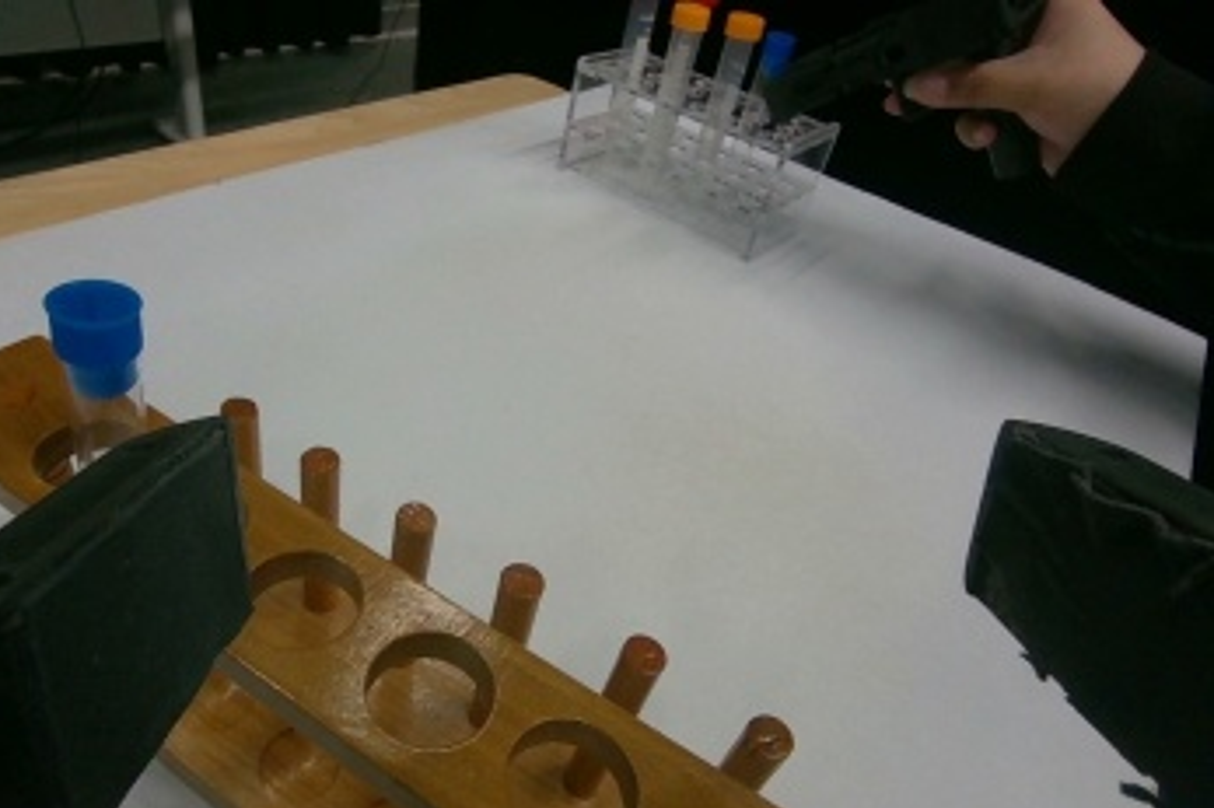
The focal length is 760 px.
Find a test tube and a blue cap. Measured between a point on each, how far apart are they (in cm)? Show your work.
Test tube: pixel (711, 131), depth ≈ 48.4 cm
Blue cap: pixel (96, 306), depth ≈ 14.5 cm
Gap in the image plane ≈ 25.6 cm
Depth gap = 48.4 - 14.5 = 33.9 cm
Distance = √(gap in the image plane² + depth gap²) = √(25.6² + 33.9²) = 42.5 cm
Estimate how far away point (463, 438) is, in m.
0.311
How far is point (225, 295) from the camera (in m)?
0.357
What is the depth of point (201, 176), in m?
0.480
